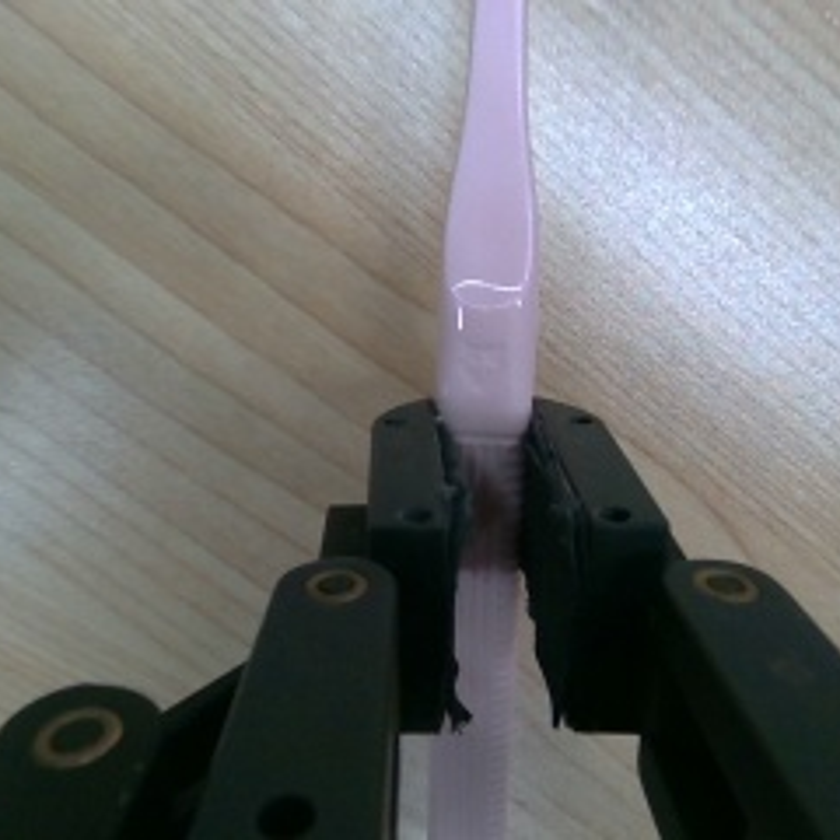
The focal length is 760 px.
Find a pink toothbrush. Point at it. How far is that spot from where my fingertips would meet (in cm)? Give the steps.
Where the fingertips would meet: at (475, 463), depth: about 11.2 cm
Pink toothbrush: at (491, 306), depth: about 9.3 cm
Forward = object depth - fingertip depth = 9.3 - 11.2 = -1.9 cm
Right of the fingertips: about 0.1 cm
Down from the fingertips: about -2.0 cm
Distance = sqrt(forward^2 + right^2 + down^2) = sqrt((-1.9)^2 + 0.1^2 + (-2.0)^2) = 2.8 cm
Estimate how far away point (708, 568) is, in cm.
7.4
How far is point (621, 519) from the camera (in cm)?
7.8
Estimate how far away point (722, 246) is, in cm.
12.3
